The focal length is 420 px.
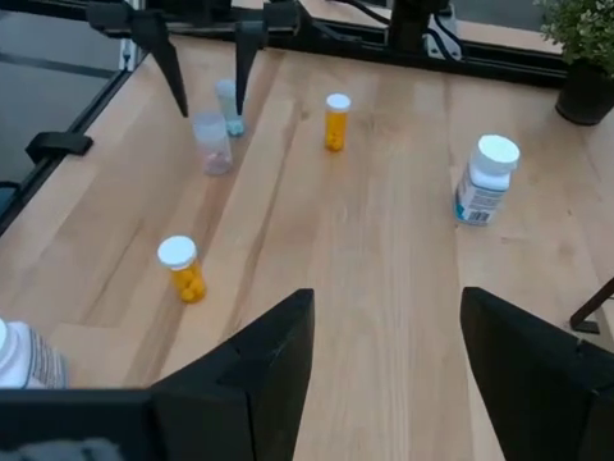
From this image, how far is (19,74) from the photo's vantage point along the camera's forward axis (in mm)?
1975

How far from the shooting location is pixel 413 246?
396 mm

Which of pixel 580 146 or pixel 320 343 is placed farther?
pixel 580 146

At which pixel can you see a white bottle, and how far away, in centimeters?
(488, 179), 37.1 centimeters

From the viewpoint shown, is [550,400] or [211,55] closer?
[550,400]

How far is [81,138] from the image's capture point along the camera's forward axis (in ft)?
1.54

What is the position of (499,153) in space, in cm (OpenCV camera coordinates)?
(17.6, -7.1, 36.3)

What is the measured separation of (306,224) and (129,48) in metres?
0.37

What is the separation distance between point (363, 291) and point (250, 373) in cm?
30.9

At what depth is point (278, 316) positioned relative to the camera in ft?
0.28

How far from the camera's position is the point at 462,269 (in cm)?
38.0

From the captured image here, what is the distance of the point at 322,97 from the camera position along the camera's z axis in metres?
0.55

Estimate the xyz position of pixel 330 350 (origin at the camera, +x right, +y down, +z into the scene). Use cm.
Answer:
(2.0, 9.6, 33.1)

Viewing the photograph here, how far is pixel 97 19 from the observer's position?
359mm

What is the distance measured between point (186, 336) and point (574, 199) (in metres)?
0.43

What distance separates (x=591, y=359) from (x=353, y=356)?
277mm

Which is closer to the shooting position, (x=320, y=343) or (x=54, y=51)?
(x=320, y=343)

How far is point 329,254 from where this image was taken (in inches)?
15.33
